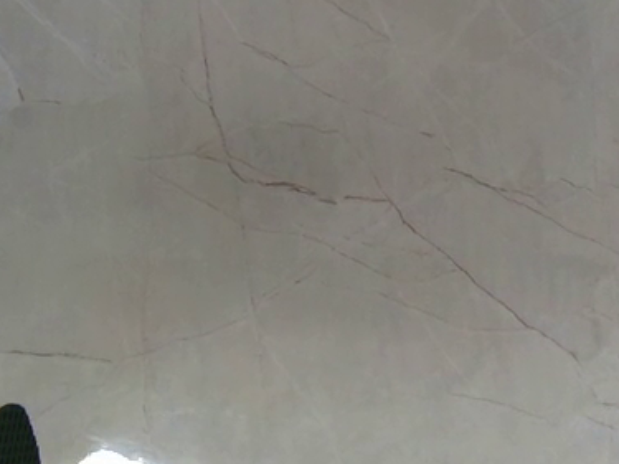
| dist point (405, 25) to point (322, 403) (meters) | 0.088 |
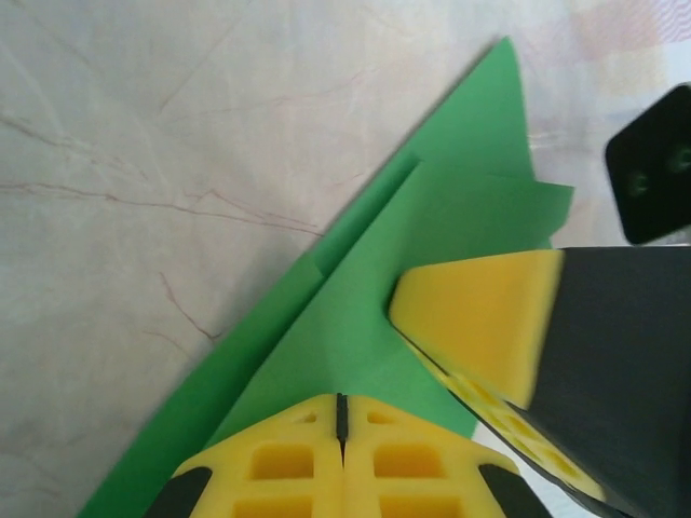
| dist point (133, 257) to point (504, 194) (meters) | 0.121 |
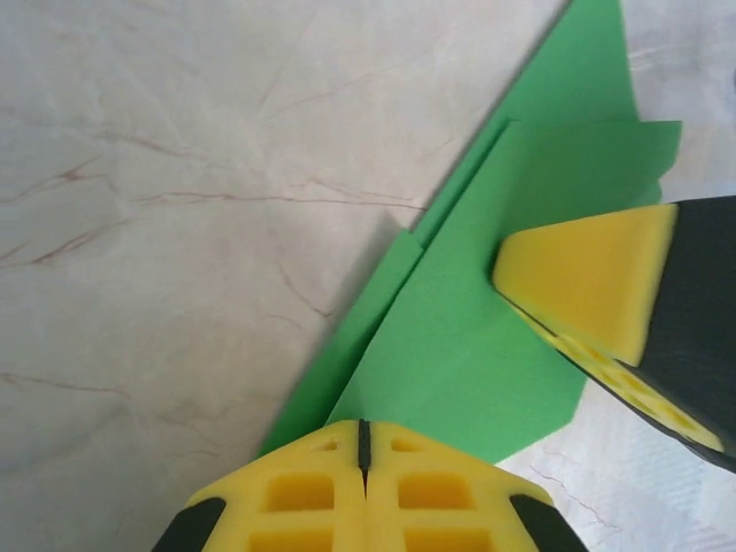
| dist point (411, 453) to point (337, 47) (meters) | 0.074 |
